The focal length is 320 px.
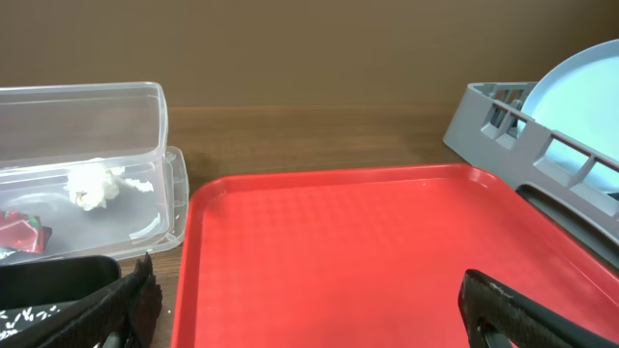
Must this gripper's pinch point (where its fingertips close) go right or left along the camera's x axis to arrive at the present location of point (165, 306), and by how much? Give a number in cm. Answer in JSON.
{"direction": "left", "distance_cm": 11.9}

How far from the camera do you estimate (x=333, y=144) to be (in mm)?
510

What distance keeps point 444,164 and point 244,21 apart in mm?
395

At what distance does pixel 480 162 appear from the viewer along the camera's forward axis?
47.6cm

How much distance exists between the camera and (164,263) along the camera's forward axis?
291 mm

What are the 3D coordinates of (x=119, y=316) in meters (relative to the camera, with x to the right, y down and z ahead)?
(-0.047, 0.035, 0.077)

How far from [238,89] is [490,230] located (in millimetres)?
468

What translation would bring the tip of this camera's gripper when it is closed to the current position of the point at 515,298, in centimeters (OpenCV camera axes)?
(4.8, -0.5, -2.3)

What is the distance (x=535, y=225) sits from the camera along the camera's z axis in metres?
0.38

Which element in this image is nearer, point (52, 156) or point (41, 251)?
point (41, 251)

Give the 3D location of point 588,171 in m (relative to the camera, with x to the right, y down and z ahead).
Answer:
(0.312, -0.004, 0.348)

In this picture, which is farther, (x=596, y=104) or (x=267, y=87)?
(x=267, y=87)

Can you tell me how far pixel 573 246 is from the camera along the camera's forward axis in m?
0.34

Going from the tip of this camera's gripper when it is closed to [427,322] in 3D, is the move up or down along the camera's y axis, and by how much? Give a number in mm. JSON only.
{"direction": "down", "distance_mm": 91}

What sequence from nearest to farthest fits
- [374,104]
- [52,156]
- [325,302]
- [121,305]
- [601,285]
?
[121,305] < [325,302] < [601,285] < [52,156] < [374,104]

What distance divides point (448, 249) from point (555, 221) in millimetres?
163

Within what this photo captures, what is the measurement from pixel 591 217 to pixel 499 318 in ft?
1.25

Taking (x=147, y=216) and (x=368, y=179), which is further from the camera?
(x=368, y=179)

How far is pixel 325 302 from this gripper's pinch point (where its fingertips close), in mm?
193

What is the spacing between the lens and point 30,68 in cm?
48.6

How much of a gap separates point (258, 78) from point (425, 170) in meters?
0.34

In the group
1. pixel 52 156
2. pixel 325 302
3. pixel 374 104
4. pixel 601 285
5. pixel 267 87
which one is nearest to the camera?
pixel 325 302

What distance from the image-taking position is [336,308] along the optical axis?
0.27 metres

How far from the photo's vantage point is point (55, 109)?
1.105ft

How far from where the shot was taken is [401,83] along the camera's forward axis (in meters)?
0.66

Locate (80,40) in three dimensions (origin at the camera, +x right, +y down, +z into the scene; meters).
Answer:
(-0.355, -0.209, 0.480)

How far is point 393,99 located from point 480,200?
0.33 meters
